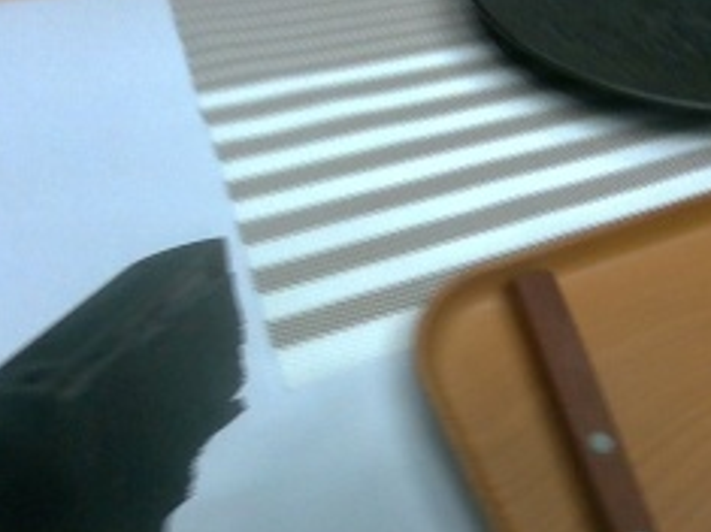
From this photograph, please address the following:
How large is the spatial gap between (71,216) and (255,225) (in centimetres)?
6.5

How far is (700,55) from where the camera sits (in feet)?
0.955

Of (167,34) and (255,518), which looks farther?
(167,34)

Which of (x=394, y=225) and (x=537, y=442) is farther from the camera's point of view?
(x=394, y=225)

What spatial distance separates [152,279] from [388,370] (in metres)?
0.129

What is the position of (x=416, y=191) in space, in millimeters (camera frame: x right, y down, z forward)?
(24, -28, 252)

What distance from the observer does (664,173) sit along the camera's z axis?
25.3 centimetres

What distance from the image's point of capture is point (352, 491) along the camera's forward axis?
0.598ft

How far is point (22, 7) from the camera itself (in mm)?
342

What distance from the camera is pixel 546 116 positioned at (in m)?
0.277

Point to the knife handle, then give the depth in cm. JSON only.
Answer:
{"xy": [588, 433], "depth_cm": 17.5}

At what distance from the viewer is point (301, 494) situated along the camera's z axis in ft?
0.602

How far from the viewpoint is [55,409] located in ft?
0.207

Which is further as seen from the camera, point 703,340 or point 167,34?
point 167,34

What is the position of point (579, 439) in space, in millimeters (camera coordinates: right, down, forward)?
(62, 48, 175)

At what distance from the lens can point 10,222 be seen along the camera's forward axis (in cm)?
25.1

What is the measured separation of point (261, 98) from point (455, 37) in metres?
0.101

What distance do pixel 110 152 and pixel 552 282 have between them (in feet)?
0.583
